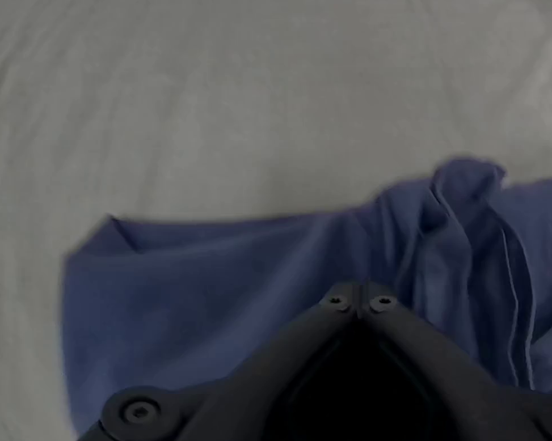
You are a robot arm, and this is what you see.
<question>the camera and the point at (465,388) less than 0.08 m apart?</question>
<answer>Yes.</answer>
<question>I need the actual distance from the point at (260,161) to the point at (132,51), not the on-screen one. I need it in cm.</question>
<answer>16.9</answer>
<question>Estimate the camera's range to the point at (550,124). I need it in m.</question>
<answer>0.189</answer>
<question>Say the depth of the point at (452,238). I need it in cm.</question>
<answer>13.6</answer>
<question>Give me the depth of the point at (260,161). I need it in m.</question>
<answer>0.185</answer>
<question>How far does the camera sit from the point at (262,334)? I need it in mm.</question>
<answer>136</answer>
